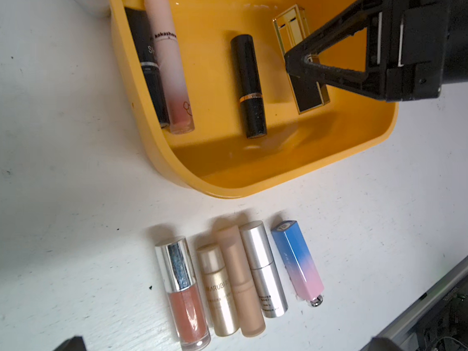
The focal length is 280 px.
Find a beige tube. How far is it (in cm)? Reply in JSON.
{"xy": [229, 238], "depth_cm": 21.9}
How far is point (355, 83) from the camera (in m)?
0.193
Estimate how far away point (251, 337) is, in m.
0.221
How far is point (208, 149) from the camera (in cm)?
22.8
